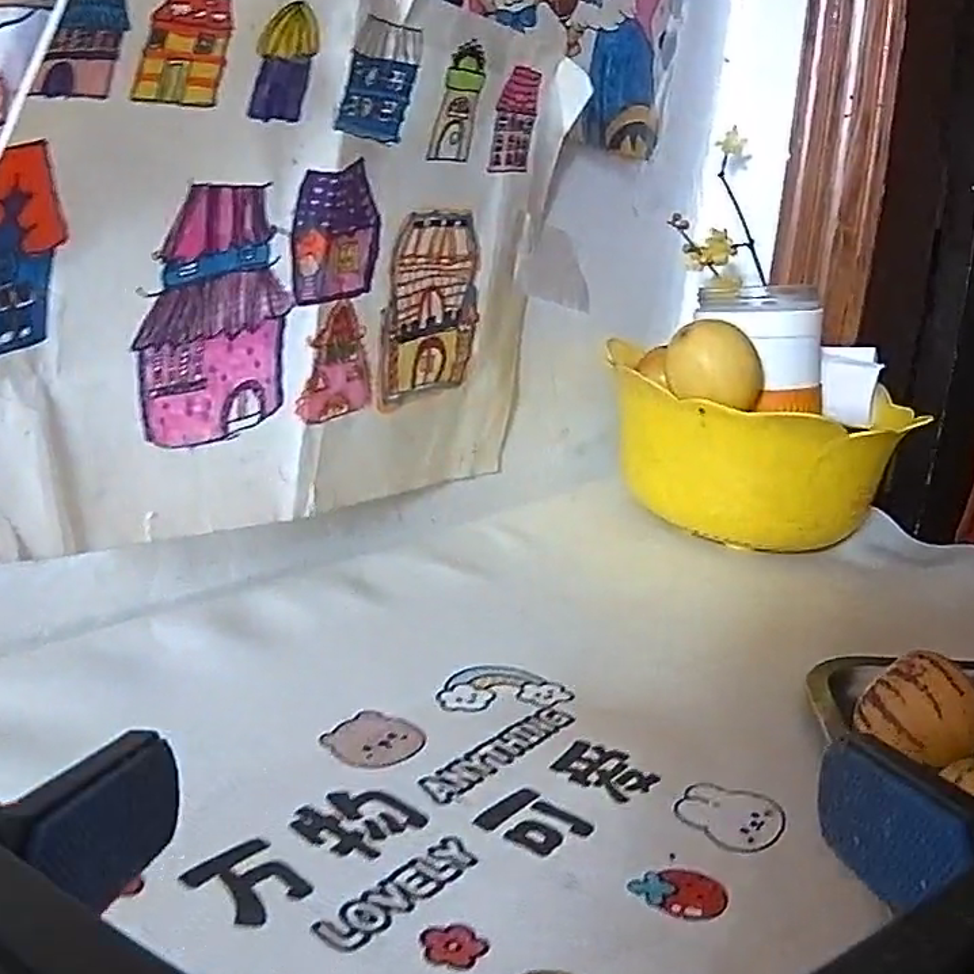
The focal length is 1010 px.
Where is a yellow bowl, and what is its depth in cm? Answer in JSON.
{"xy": [786, 483], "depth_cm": 57.0}
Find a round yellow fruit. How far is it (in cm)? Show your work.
Position in the image: (710, 361)
Opposite edges: (664, 351), (763, 372)
Apparent size = sqrt((763 - 664)^2 + (372 - 351)^2) = 101 px
Actual size ≈ 5.8 cm
Depth = focal length * actual size / apparent size = 1010 * 5.8 / 101 = 58.0 cm
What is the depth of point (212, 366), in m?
0.412
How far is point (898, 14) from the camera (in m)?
0.630
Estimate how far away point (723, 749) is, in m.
0.385
